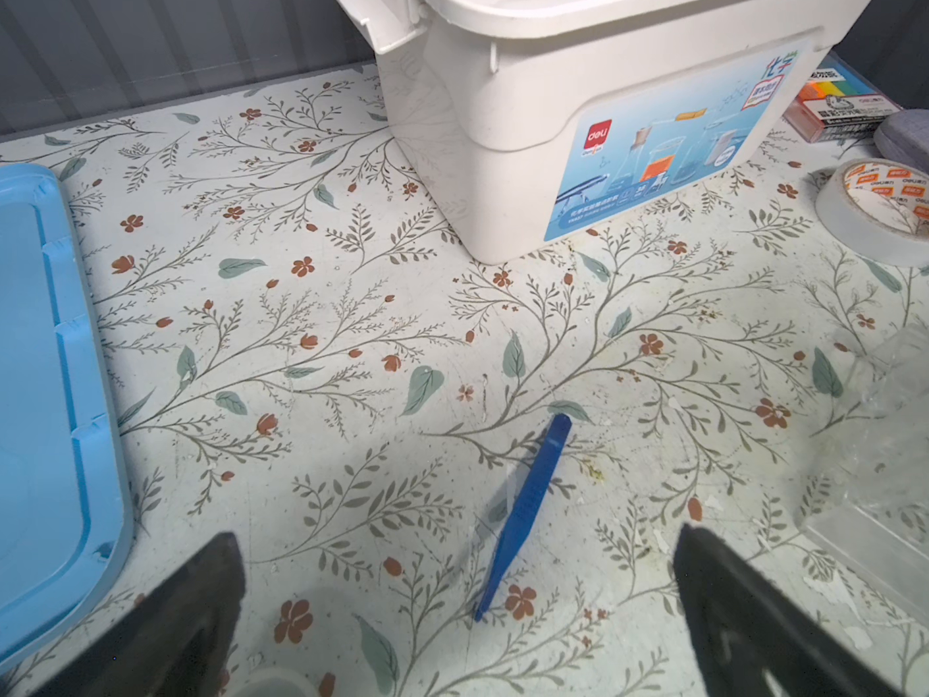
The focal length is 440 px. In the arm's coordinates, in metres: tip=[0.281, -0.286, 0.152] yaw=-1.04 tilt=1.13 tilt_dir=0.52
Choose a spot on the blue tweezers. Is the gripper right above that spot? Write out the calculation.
Blue tweezers: pixel (526, 509)
Where the gripper would land: (447, 621)
Offset right in the picture ≈ 0.038 m
Offset up in the picture ≈ 0.040 m
Picture right, in the arm's axes = (cos(yaw), sin(yaw)) = (cos(-1.04), sin(-1.04)) = (0.506, -0.862)
Picture up, in the arm's axes = (-sin(yaw), cos(yaw)) = (0.862, 0.506)
Move = offset right × picture right + offset up × picture up = 0.038 × (0.506, -0.862) + 0.040 × (0.862, 0.506) = (0.054, -0.013) m
Goal = tip + move = (0.281, -0.286) + (0.054, -0.013) = (0.335, -0.299) m
Length of the move = √(0.054² + (-0.013)²) = 0.056 m
Lined up (within 0.02 m)? 0.056 ≥ 0.02, so no
